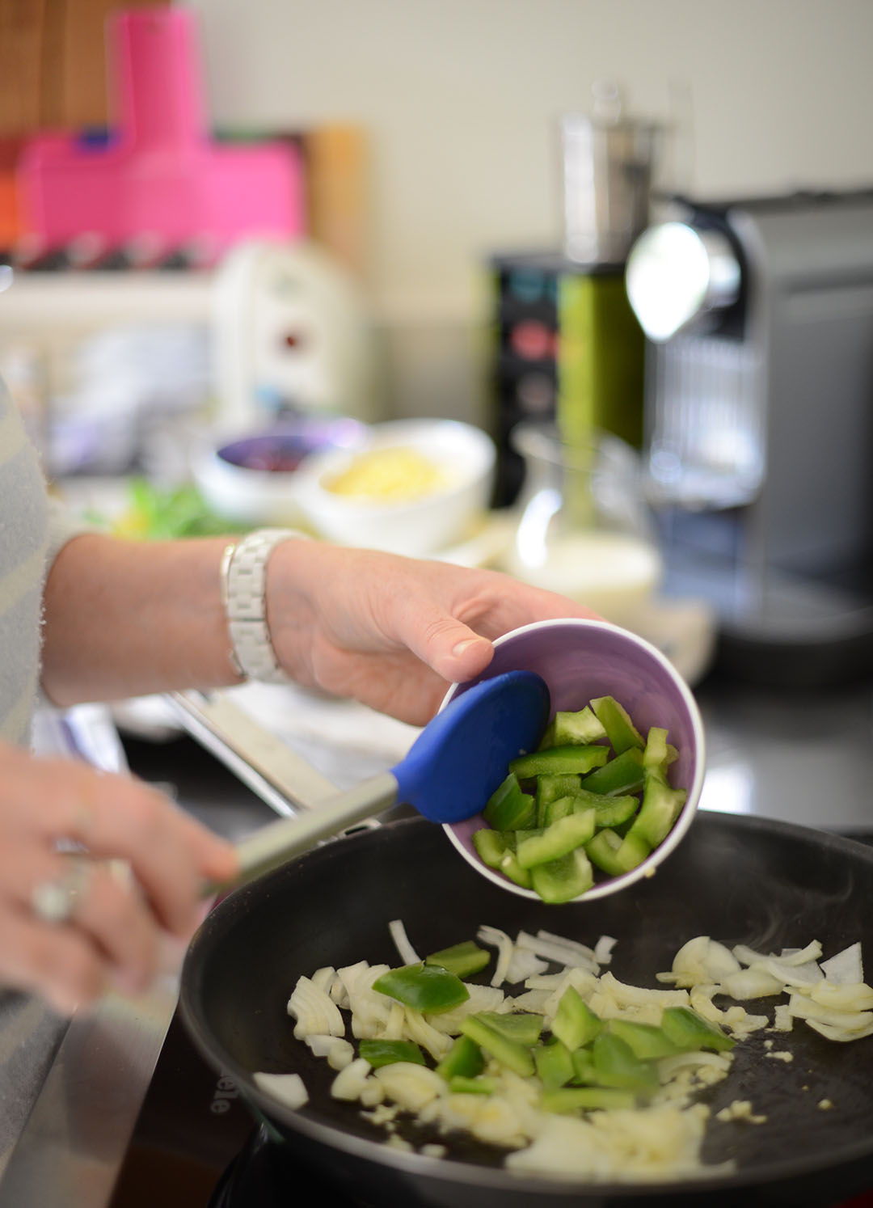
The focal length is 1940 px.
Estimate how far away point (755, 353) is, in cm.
122.8
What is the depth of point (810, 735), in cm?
118.6
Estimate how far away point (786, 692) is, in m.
1.252
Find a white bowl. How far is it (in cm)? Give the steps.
Position in the image: (403, 513)
Edges: (305, 511), (493, 467)
Size in the image = √((493 − 305)² + (511 − 467)²) = 193 px
Real size ≈ 13.1 cm
Distance from the camera = focal length × real size ÷ size in the image = 1940 × 13.1 ÷ 193 = 131.7 cm
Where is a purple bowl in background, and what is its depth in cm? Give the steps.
Position in the image: (584, 680)
Edges: (581, 620), (634, 880)
Size in the image = √((634 − 581)² + (880 − 620)²) = 265 px
Real size ≈ 10.8 cm
Distance from the camera = focal length × real size ÷ size in the image = 1940 × 10.8 ÷ 265 = 79.1 cm
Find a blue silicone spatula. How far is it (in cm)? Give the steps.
Position in the image: (425, 770)
Edges: (237, 880), (548, 701)
Size in the image = √((548 − 237)² + (880 − 701)²) = 359 px
Real size ≈ 14.1 cm
Distance from the camera = focal length × real size ÷ size in the image = 1940 × 14.1 ÷ 359 = 76.2 cm
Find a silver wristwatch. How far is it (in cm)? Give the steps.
Position in the image: (251, 604)
Edges: (250, 533), (252, 679)
Size in the image = √((252 − 250)² + (679 − 533)²) = 146 px
Real size ≈ 6.7 cm
Distance from the camera = focal length × real size ÷ size in the image = 1940 × 6.7 ÷ 146 = 89.0 cm
